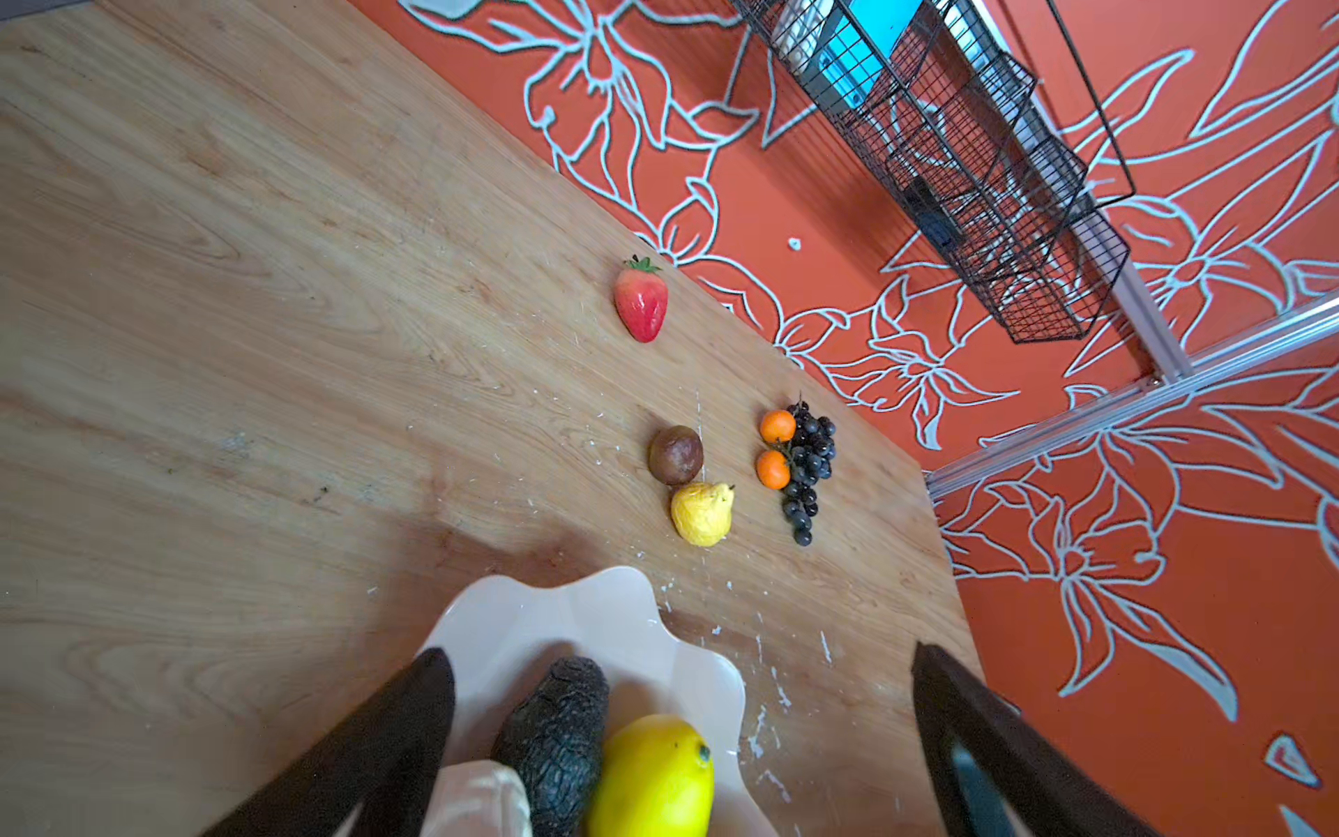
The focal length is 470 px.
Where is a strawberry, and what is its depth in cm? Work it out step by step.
Pixel: (639, 289)
Endpoints: (636, 339), (644, 258)
Apparent span = √((644 − 636)² + (339 − 258)²) = 81 px
Real span ≈ 8.4 cm
Depth = focal length × real span / apparent span = 470 × 8.4 / 81 = 48.7 cm
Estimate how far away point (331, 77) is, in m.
0.418
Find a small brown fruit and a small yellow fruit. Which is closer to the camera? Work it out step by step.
Small brown fruit: at (676, 446), depth ≈ 42.2 cm
Small yellow fruit: at (657, 774), depth ≈ 23.4 cm
Comparison: 23.4 < 42.2
Answer: small yellow fruit
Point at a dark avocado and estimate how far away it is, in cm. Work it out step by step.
Pixel: (551, 736)
Endpoints: (504, 723), (601, 764)
Apparent span = √((601 − 504)² + (764 − 723)²) = 105 px
Real span ≈ 5.4 cm
Depth = focal length × real span / apparent span = 470 × 5.4 / 105 = 24.2 cm
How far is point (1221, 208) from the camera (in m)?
0.551
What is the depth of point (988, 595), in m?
0.803
